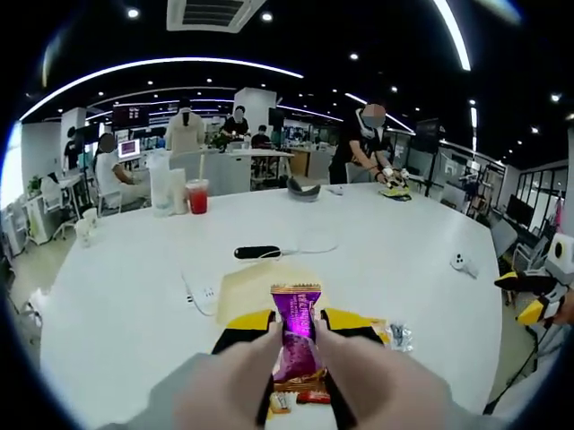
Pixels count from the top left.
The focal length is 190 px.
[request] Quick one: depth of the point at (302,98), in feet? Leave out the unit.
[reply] 17.0
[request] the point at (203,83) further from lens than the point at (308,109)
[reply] no
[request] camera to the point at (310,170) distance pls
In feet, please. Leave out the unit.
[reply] 15.2
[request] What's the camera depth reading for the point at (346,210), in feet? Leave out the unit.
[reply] 2.8
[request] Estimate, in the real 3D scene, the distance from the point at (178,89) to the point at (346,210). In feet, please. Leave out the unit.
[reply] 19.5
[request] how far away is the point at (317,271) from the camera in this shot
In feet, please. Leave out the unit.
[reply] 1.5
